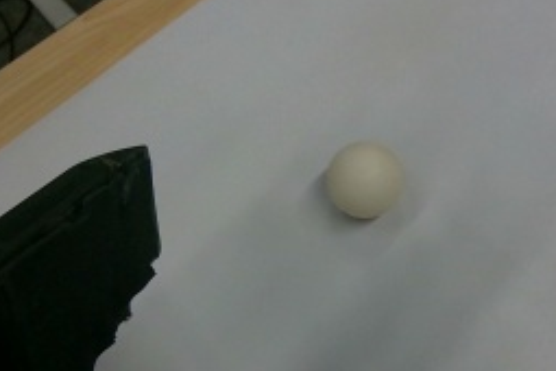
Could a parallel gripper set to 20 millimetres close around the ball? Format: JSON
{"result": false}
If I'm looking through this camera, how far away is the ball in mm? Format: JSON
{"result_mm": 234}
